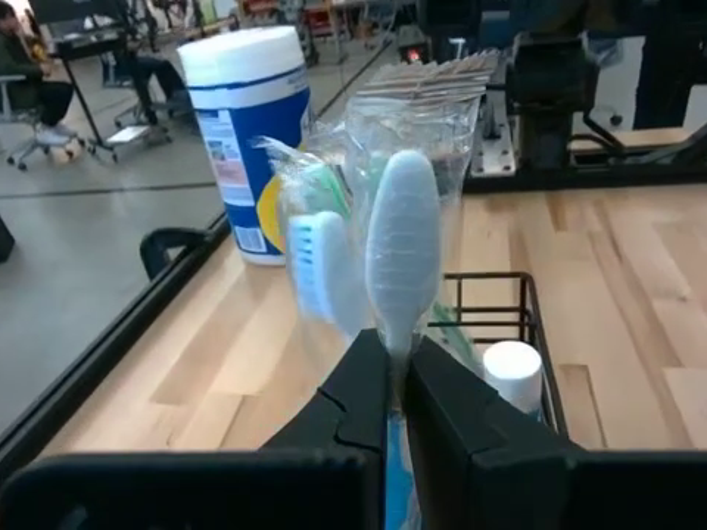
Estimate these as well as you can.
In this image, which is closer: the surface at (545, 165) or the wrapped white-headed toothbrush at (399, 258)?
The wrapped white-headed toothbrush at (399, 258).
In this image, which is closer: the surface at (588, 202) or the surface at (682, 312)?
The surface at (682, 312).
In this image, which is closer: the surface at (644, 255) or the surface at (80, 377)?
The surface at (80, 377).
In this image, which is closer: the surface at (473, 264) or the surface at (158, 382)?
The surface at (158, 382).
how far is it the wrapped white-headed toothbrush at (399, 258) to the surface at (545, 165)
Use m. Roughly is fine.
0.55 m.
